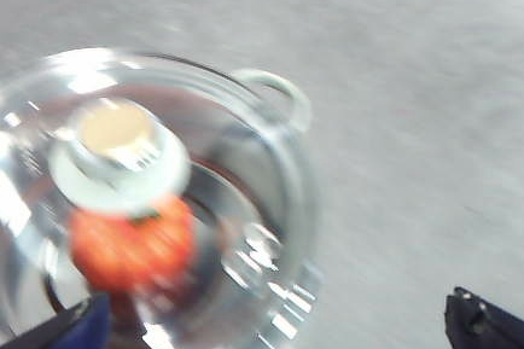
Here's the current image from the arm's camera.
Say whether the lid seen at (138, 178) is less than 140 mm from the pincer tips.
No.
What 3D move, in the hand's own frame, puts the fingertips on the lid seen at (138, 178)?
75 mm left, then 21 mm down, then 162 mm forward.
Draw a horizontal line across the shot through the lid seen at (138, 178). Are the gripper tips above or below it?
Below.
